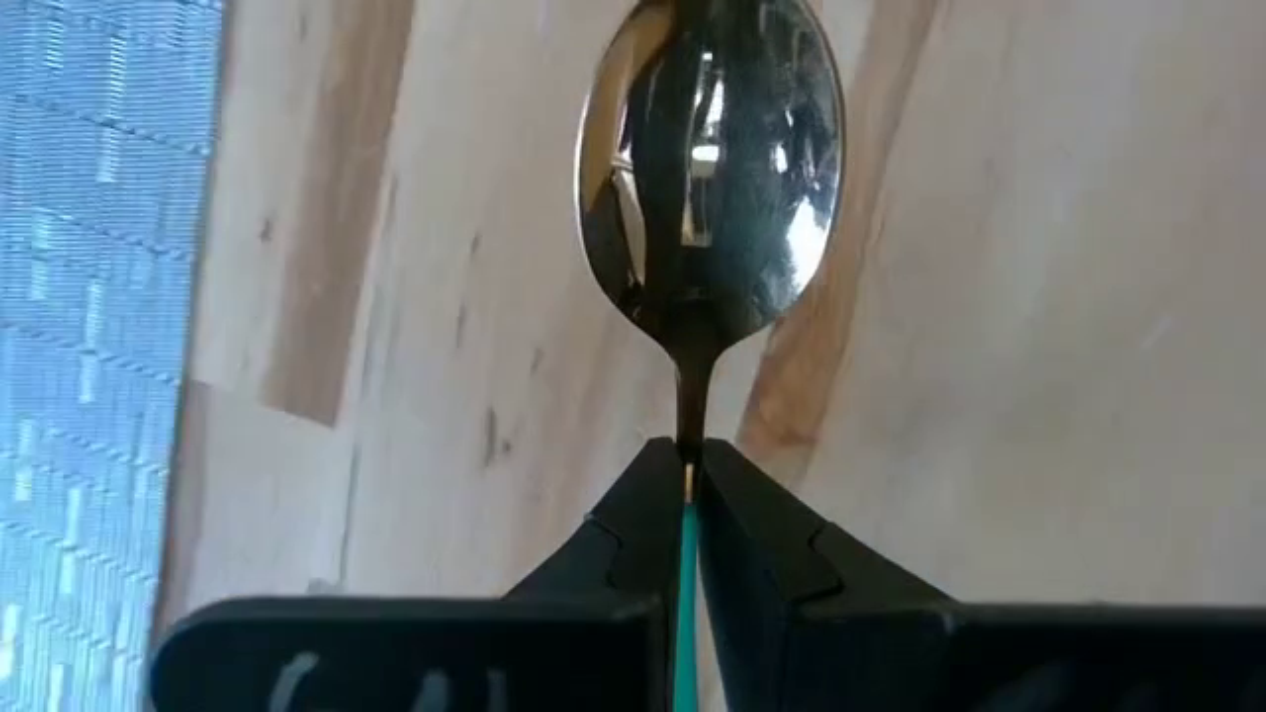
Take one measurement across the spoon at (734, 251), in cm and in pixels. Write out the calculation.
Real size ≈ 3.4 cm
Edge pixels: (586, 251), (823, 251)
Size in the image = 823 − 586 = 237 px
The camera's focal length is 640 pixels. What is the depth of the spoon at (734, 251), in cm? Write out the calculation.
Depth = focal length × real size / size in the image = 640 × 3.4 / 237 = 9.2 cm
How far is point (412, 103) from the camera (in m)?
0.136
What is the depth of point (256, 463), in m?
0.155
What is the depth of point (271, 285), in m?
0.147
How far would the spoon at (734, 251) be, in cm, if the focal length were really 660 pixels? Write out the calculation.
Depth = focal length × real size / size in the image = 660 × 3.4 / 237 = 9.5 cm
